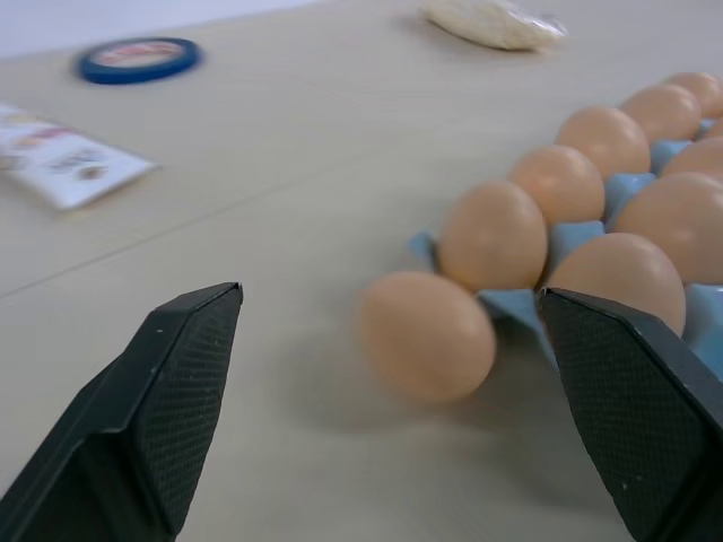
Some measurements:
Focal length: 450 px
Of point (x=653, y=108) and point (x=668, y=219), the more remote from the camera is point (x=653, y=108).
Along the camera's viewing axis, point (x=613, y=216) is 17.8 centimetres out.
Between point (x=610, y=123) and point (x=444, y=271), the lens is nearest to point (x=444, y=271).
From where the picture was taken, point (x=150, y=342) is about 6.8 centimetres away.
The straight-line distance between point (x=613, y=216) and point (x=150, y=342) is 17.7 centimetres.
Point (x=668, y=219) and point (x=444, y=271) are 7.8 centimetres apart.
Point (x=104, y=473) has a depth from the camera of 5.6 centimetres.
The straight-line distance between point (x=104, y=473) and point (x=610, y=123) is 22.3 centimetres.
